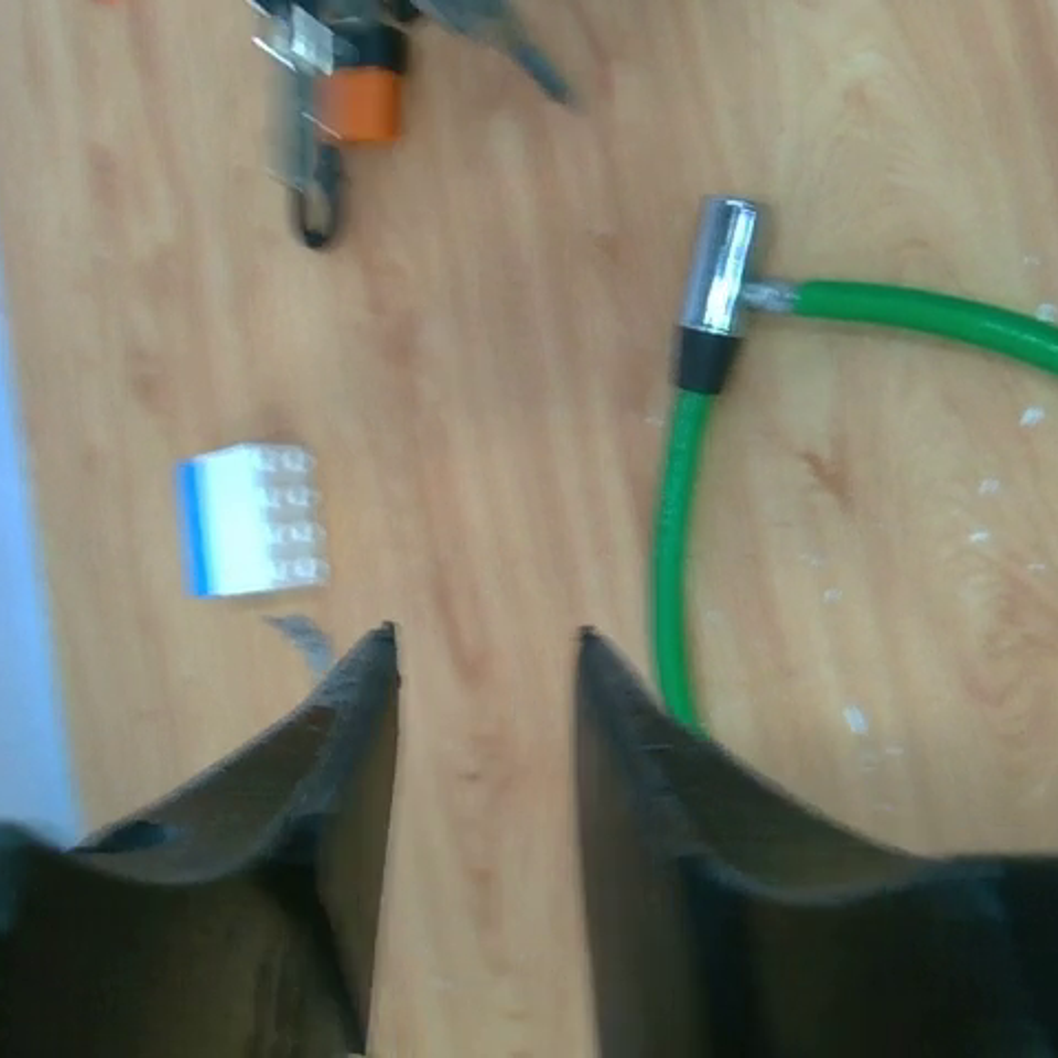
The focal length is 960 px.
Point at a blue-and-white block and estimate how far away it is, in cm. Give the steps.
Pixel: (243, 486)
Edges: (241, 447), (259, 591)
Size in the image = √((259 − 241)² + (591 − 447)²) = 145 px
Actual size ≈ 6.4 cm
Distance from the camera = focal length × actual size / size in the image = 960 × 6.4 / 145 = 42.4 cm
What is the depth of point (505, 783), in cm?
37.4
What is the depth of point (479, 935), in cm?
38.8
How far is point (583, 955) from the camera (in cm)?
35.6
